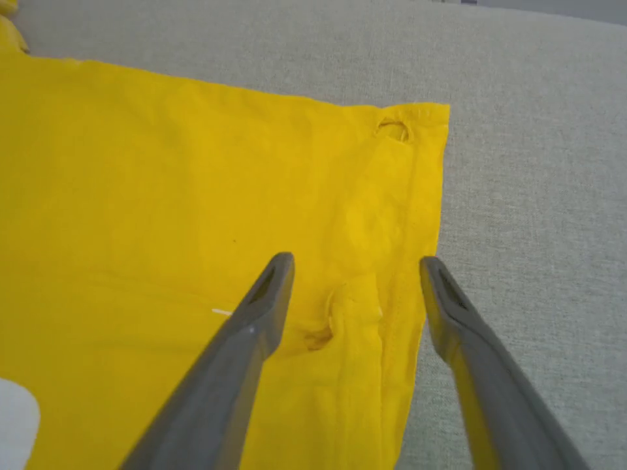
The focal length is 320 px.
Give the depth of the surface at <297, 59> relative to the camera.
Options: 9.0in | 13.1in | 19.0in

9.0in

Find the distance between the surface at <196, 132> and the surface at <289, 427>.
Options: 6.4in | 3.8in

6.4in

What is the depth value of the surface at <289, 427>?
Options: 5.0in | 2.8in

5.0in

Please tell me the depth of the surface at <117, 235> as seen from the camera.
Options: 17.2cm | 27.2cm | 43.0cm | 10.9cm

17.2cm

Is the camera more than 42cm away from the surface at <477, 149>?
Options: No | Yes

No

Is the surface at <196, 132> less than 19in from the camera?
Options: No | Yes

Yes

